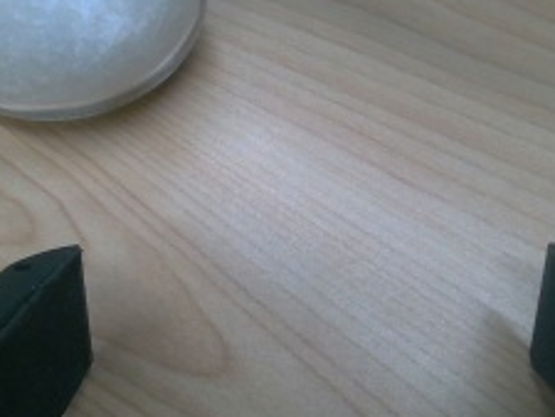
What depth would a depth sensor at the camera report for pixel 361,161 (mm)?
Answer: Approx. 151mm.
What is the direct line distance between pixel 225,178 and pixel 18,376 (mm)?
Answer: Approx. 86mm.
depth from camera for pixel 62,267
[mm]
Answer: Approx. 81mm.
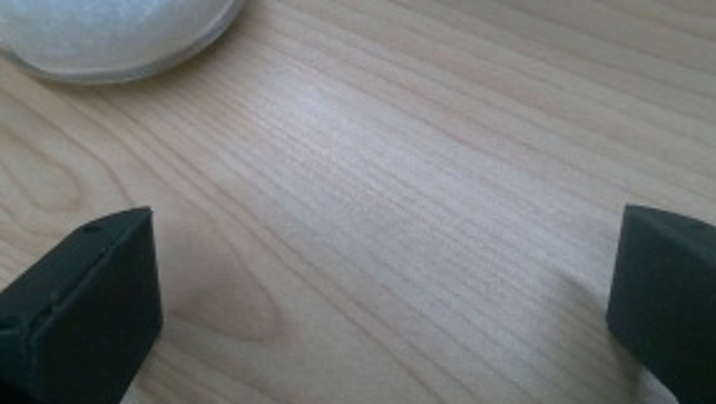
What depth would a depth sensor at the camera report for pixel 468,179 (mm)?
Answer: Approx. 142mm.
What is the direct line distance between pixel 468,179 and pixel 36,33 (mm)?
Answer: Approx. 111mm.
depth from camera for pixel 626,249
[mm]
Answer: Approx. 94mm.
